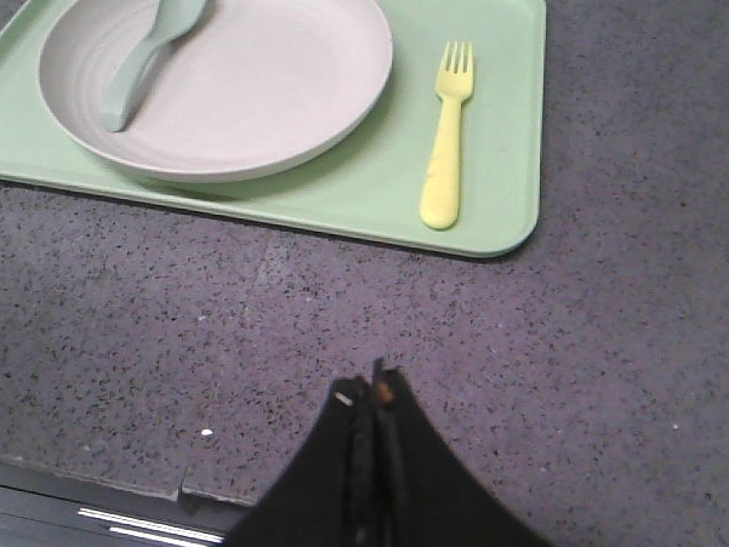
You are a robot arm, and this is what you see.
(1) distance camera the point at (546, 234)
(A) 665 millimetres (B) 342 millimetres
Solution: B
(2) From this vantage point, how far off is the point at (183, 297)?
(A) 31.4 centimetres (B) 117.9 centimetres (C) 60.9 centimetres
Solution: A
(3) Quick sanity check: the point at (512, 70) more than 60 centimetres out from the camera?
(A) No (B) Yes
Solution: A
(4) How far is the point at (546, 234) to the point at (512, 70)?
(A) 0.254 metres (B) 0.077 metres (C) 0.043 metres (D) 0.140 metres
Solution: D
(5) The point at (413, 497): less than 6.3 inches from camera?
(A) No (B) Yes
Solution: B
